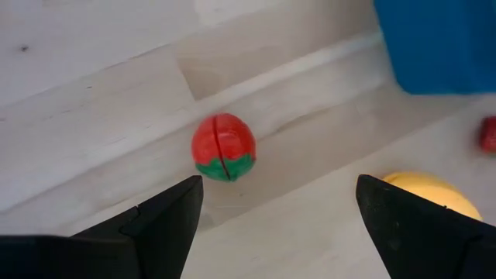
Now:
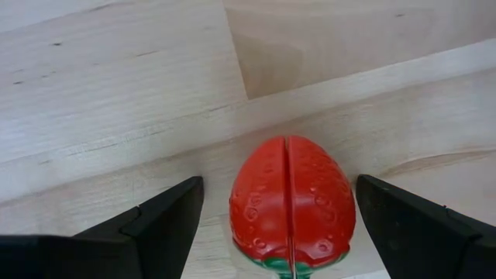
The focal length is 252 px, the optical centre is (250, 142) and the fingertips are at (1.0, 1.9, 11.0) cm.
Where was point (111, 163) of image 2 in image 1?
[124, 149]
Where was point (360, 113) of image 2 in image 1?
[255, 99]
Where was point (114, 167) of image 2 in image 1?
[125, 151]
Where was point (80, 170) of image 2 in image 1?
[105, 156]
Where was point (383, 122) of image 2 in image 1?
[268, 101]
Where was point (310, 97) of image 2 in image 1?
[227, 95]
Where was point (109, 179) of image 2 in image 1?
[123, 159]
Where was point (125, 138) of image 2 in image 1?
[129, 133]
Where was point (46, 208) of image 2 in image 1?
[86, 184]
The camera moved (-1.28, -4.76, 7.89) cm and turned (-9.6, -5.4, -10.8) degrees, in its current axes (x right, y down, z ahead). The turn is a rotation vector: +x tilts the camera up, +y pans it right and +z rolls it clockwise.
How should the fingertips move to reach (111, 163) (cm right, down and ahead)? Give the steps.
Match in image 1: (124, 149)
Lens distortion: small
Without the rotation = (124, 149) rotated by (9.6, 5.4, 10.8) degrees = (155, 86)
Shift in y = 86 - 163 = -77 px
Pixels from centre = 86 - 142 = -56 px
Depth = (focal length × move down - pixels from centre × move ahead) / shift = (252 × (-4.76) - (-56) × 7.89) / (-77) = (-1199.52 - (-441.84)) / (-77) = -757.68 / (-77) = 9.8 cm
Right of the camera = (x - centre x) × depth / focal length = (111 - 250) × 9.8 / 252 = -5.4 cm
Down from the camera = (y - centre y) × depth / focal length = (163 - 142) × 9.8 / 252 = 0.8 cm
Offset = (right, down, depth) - fingertips = (-5.4, 0.8, 9.8) - (1.0, 1.9, 11.0) = (-6.4, -1.1, -1.2) cm
Between the fingers? no
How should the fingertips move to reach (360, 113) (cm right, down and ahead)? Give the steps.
Match in image 1: (255, 99)
Lens distortion: small
Without the rotation = (255, 99) rotated by (9.6, 5.4, 10.8) degrees = (292, 58)
Shift in x = 292 - 360 = -68 px
Pixels from centre = 292 - 250 = 42 px
Depth = (focal length × move right - pixels from centre × move ahead) / shift = (252 × (-1.28) - 42 × 7.89) / (-68) = (-322.56 - 331.38) / (-68) = -653.94 / (-68) = 9.6 cm
Right of the camera = (x - centre x) × depth / focal length = (360 - 250) × 9.6 / 252 = 4.2 cm
Down from the camera = (y - centre y) × depth / focal length = (113 - 142) × 9.6 / 252 = -1.1 cm
Offset = (right, down, depth) - fingertips = (4.2, -1.1, 9.6) - (1.0, 1.9, 11.0) = (3.2, -3.0, -1.4) cm
Between the fingers? no
